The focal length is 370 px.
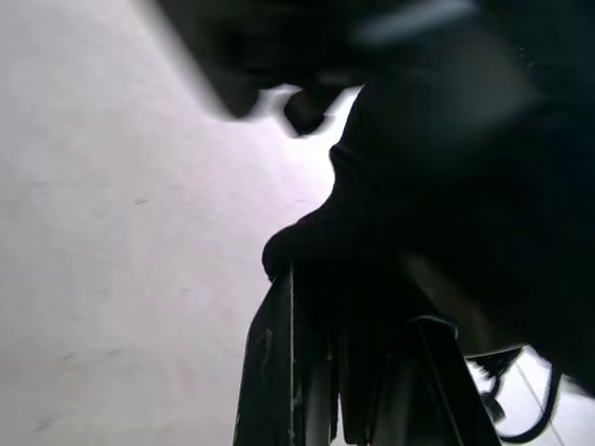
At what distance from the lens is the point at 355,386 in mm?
65

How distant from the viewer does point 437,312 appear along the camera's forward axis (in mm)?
67

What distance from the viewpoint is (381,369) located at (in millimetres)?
63

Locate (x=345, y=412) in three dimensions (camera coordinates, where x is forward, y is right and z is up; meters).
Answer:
(0.067, 0.010, -0.035)

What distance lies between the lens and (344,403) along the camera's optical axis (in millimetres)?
67

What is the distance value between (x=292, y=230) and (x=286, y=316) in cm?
2.5

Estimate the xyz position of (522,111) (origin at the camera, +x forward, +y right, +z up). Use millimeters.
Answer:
(59, 37, 18)

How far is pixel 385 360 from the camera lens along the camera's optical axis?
0.063 meters

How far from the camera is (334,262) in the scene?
0.075 meters

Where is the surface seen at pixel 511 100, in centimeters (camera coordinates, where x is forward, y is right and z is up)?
(6.0, 3.6, 2.0)

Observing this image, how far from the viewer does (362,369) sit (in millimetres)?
64

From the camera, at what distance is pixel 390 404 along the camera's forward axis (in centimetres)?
6.3

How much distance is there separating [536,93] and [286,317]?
0.054 meters

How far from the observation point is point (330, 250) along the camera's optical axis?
0.076 m
